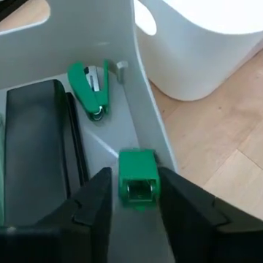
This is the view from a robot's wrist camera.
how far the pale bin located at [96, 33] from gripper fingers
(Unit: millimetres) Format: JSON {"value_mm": 86}
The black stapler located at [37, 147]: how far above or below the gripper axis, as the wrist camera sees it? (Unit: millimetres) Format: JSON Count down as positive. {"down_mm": -11}
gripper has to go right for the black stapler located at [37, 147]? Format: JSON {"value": false}
